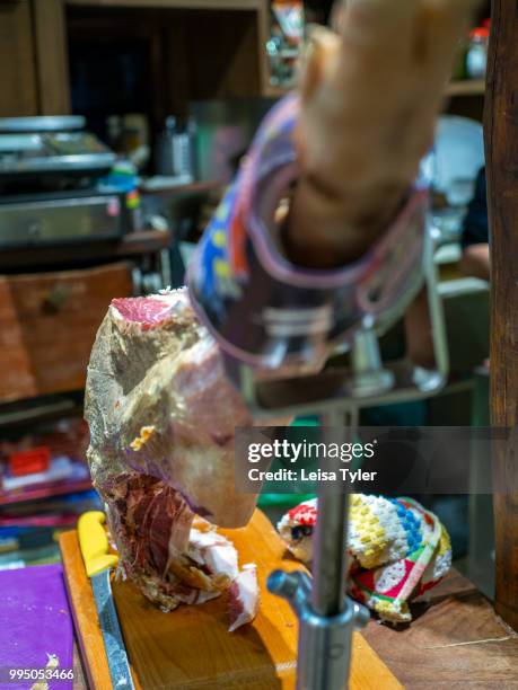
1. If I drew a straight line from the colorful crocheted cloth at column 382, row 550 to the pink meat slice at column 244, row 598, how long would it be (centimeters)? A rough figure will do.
15 cm.
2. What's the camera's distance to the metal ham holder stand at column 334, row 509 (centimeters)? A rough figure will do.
92 cm.
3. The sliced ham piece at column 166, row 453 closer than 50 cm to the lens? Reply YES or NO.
NO.
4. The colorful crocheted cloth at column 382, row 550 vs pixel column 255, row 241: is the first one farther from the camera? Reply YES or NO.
YES.
